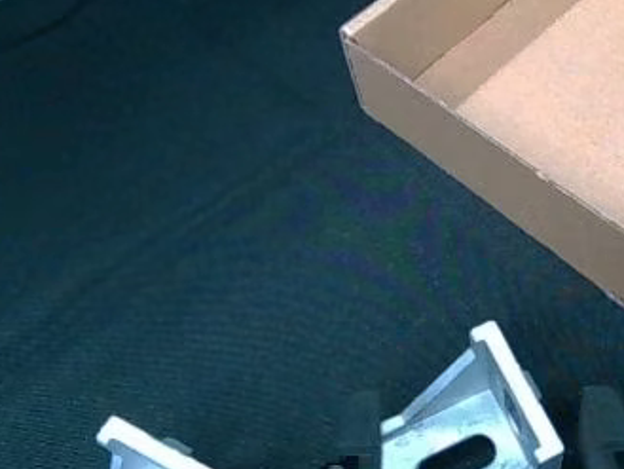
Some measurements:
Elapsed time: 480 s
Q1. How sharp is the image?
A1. Slightly soft and grainy

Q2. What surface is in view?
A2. The surface is a dark, bluish cloth with a fine texture.

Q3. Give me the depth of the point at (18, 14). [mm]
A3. 342

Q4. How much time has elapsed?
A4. 480 seconds have elapsed.

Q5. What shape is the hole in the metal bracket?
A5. A rounded, elongated slot

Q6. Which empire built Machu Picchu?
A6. Machu Picchu was built by the Inca Empire.

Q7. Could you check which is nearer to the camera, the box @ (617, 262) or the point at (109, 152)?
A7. box @ (617, 262)

